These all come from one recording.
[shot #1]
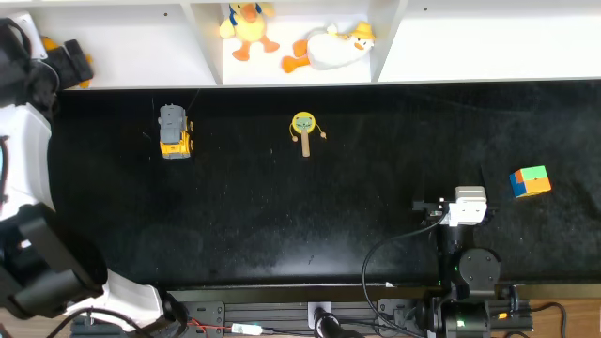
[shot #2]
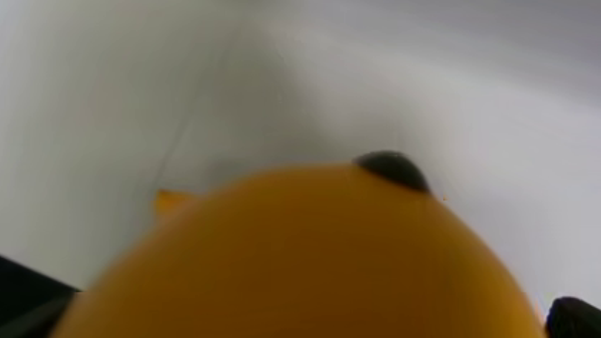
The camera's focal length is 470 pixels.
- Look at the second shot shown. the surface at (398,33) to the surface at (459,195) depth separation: 0.03 meters
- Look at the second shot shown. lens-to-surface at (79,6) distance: 0.21 meters
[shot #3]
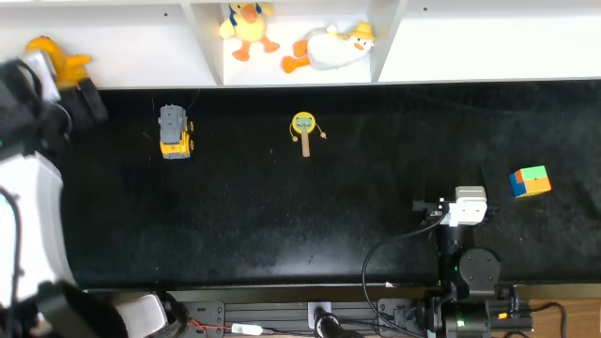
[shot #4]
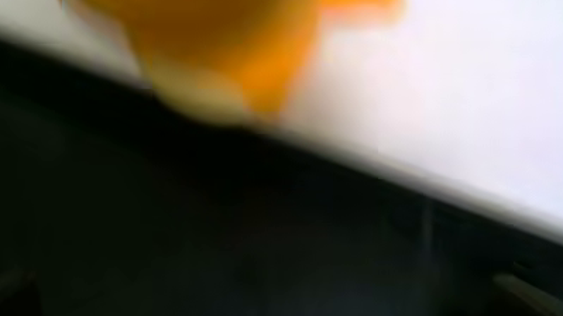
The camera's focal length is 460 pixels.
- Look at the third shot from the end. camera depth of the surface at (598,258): 0.16 meters
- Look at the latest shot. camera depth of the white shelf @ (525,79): 0.20 meters
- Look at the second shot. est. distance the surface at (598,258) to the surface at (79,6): 0.24 meters
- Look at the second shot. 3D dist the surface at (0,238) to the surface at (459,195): 0.18 meters
